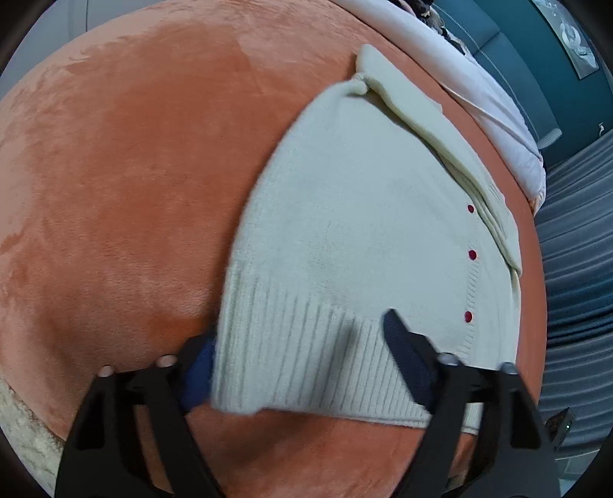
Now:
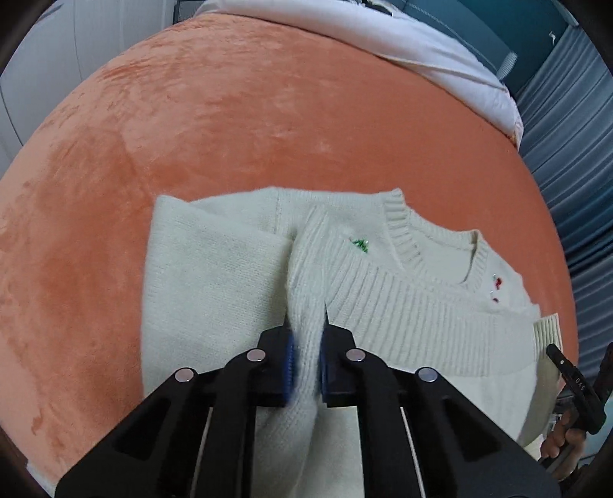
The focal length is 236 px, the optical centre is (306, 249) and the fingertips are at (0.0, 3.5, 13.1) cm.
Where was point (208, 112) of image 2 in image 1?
[314, 60]
